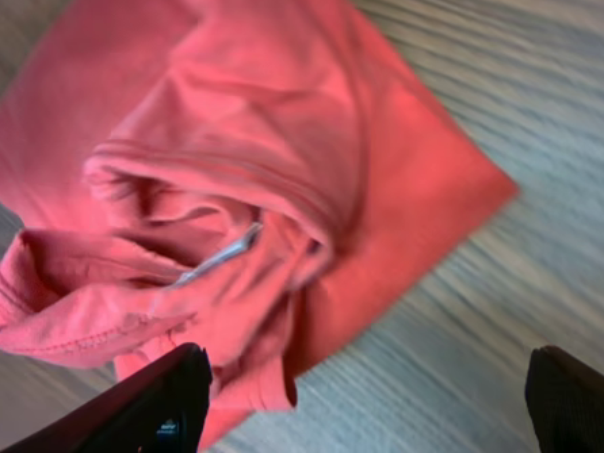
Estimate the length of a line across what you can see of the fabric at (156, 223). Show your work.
True span ≈ 20.2 cm
Endpoints: (19, 354), (367, 23)
Apparent span = √((367 - 19)² + (354 - 23)²) = 480 px
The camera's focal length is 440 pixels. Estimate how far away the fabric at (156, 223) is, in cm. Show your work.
Distance = focal length × true span / apparent span = 440 × 20.2 / 480 = 18.5 cm
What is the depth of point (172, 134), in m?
0.168
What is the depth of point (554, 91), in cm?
19.4
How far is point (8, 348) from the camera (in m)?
0.166
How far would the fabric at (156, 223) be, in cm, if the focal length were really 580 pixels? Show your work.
Distance = focal length × true span / apparent span = 580 × 20.2 / 480 = 24.4 cm
